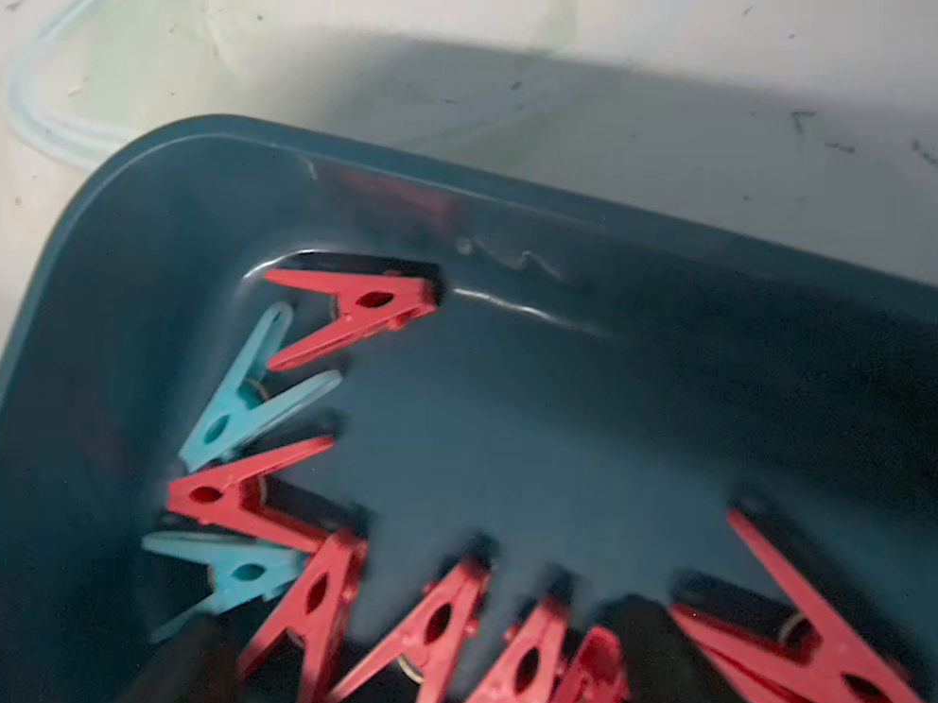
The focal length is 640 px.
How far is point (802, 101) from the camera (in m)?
0.178
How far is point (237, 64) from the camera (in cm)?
24.3
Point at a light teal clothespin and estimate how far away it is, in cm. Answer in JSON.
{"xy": [234, 420], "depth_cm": 20.2}
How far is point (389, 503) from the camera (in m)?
0.191
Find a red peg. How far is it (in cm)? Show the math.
Pixel: (309, 616)
Edges: (261, 625), (340, 647)
Apparent span = √((340 − 261)² + (647 − 625)²) = 82 px
Physical span ≈ 2.4 cm
Depth = focal length × physical span ÷ apparent span = 640 × 2.4 ÷ 82 = 18.7 cm
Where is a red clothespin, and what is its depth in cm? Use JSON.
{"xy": [423, 643], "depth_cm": 17.1}
